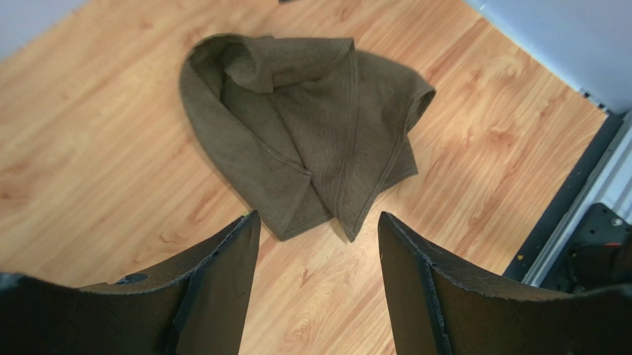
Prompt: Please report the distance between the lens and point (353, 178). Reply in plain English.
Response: Point (353, 178) sits 44.6 centimeters from the camera.

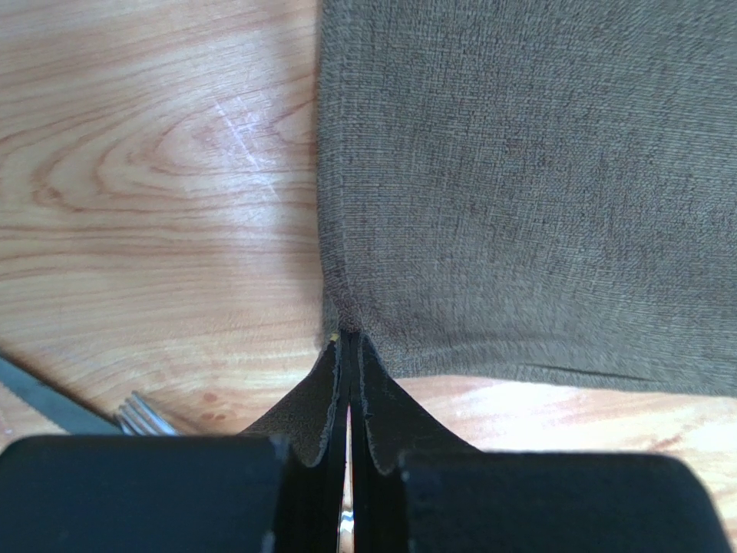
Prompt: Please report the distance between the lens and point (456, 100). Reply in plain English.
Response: Point (456, 100) sits 13.9 centimeters from the camera.

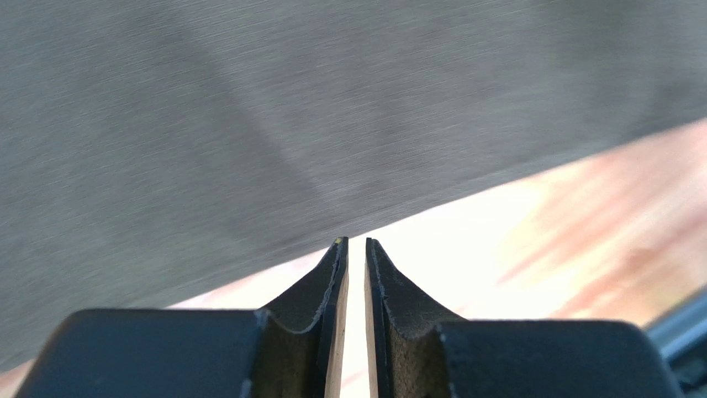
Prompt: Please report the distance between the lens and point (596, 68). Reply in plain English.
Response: Point (596, 68) sits 20.9 centimeters from the camera.

